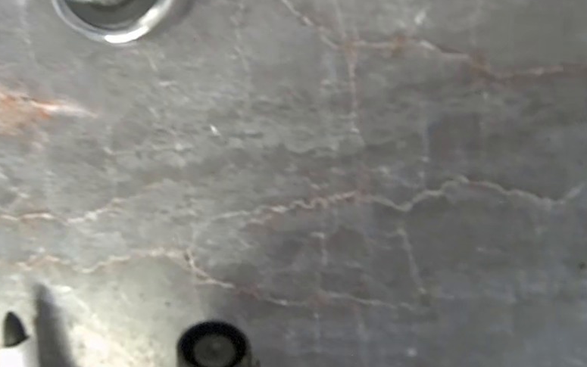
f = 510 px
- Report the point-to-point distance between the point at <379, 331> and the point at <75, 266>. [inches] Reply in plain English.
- Roughly 2.6 inches.
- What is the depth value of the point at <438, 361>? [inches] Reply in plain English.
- Close to 4.4 inches.
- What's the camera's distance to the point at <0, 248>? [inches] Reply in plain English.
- The point at <0, 248> sits about 4.2 inches away.
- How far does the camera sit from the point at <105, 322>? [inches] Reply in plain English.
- Depth: 4.3 inches.
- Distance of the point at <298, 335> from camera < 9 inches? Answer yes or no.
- yes
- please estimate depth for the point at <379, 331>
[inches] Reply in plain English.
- The depth is 4.3 inches.
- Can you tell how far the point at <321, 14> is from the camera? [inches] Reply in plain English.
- That's 4.0 inches.
